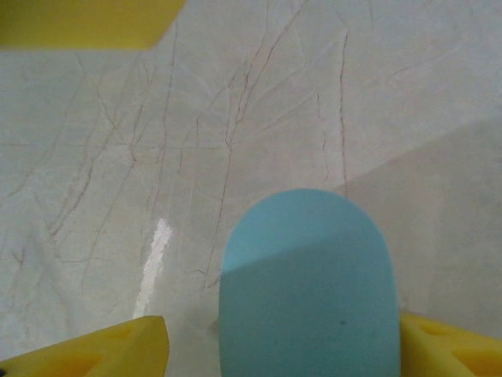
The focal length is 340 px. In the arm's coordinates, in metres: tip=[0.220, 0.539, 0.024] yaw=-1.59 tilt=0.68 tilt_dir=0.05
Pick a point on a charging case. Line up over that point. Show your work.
Charging case: pixel (308, 308)
Spot straight below the gripper: (275, 333)
Error right in the image: about 0.008 m
Error up in the image: about 0.008 m
Image right, in the arm's axes = (cos(yaw), sin(yaw)) = (cos(-1.59), sin(-1.59)) = (-0.019, -1.000)
Image up, in the arm's axes = (-sin(yaw), cos(yaw)) = (1.000, -0.019)
Move = error right * image right + error up * image up = 0.008 * (-0.019, -1.000) + 0.008 * (1.000, -0.019) = (0.008, -0.008) m
Goal = tip + move = (0.220, 0.539) + (0.008, -0.008) = (0.228, 0.531) m
Distance to move = sqrt(0.008^2 + (-0.008)^2) = 0.011 m
Already lined up (within 0.02 m)? 0.011 < 0.02, so yes
